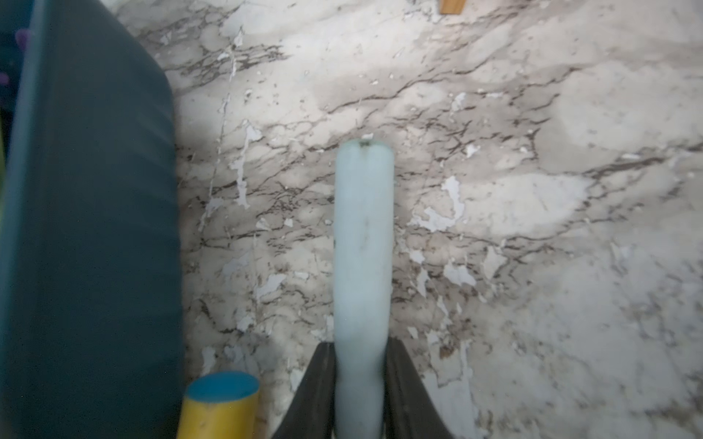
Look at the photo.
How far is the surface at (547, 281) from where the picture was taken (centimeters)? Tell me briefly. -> Depth: 9.8 cm.
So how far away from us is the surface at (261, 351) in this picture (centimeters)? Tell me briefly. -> Looks like 10.7 cm.
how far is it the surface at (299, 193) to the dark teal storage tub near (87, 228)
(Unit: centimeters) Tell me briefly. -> approx 7.4 cm
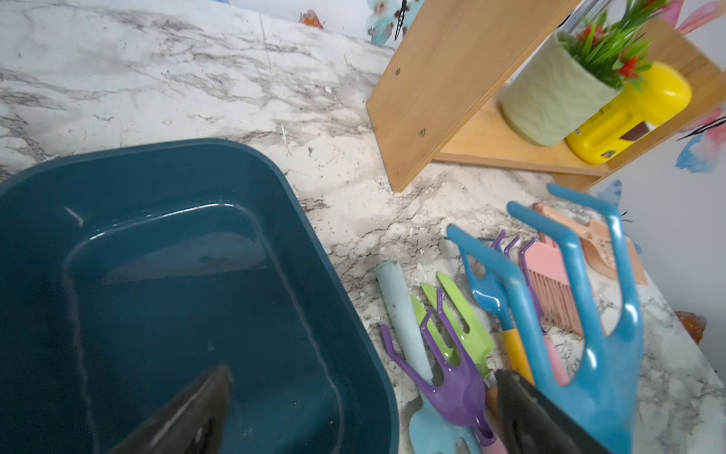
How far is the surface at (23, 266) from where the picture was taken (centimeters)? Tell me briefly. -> Depth: 15.9 cm.
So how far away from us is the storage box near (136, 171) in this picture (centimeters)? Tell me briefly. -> Looks like 19.3 cm.
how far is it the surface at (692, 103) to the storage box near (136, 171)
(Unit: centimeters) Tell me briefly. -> approx 61.6 cm
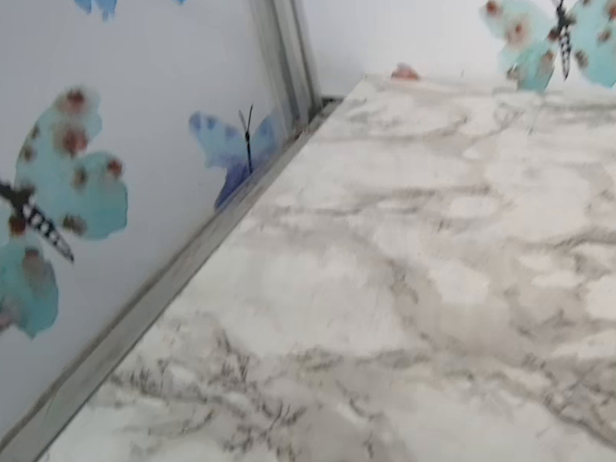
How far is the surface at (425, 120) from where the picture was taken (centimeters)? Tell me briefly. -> Depth: 44.2 cm.
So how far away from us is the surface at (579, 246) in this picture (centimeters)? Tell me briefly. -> Looks like 29.1 cm.
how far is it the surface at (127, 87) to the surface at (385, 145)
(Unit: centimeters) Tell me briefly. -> approx 18.0 cm
